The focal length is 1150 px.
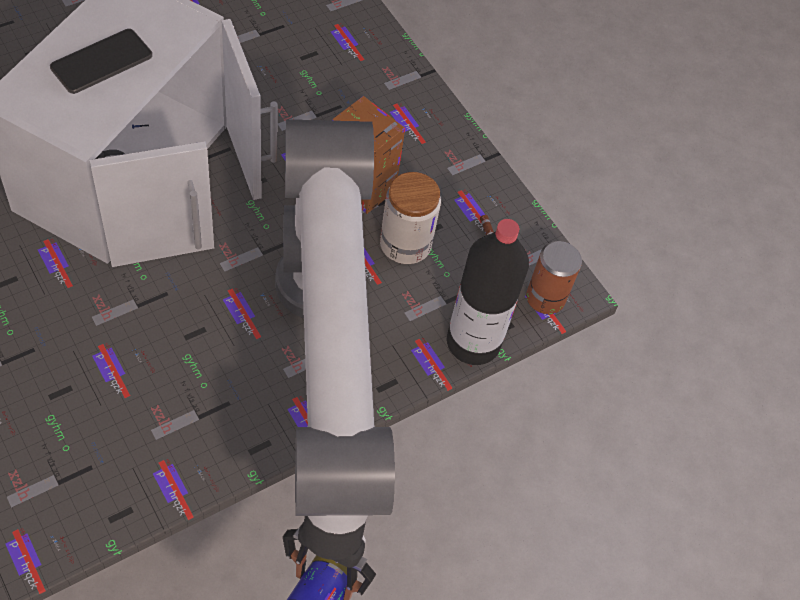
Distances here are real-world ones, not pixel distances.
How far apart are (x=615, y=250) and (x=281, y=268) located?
1.25 meters

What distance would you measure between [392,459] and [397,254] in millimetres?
622

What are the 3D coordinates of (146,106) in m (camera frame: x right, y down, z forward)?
(-0.442, -0.337, 1.996)

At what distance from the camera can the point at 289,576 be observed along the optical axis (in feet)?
7.63

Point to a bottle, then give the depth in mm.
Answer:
[488, 295], 1629 mm

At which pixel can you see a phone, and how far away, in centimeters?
[100,61], 170.6 centimeters

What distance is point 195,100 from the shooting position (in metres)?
1.98

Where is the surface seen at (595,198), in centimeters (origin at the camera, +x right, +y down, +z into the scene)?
(49.8, -25.8, 291.8)

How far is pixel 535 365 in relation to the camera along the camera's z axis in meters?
2.64

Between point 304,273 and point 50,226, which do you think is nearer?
point 304,273

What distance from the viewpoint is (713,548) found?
8.029 feet

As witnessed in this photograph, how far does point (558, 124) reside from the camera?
303.7 centimetres

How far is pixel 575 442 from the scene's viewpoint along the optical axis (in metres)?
2.55

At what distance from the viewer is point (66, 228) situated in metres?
1.81

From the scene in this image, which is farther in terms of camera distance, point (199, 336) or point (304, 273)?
point (199, 336)

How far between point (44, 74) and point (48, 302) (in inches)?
13.80

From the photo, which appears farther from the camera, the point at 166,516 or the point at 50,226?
the point at 50,226

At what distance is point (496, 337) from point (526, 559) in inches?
32.46

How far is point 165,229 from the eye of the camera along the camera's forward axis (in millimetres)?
1785
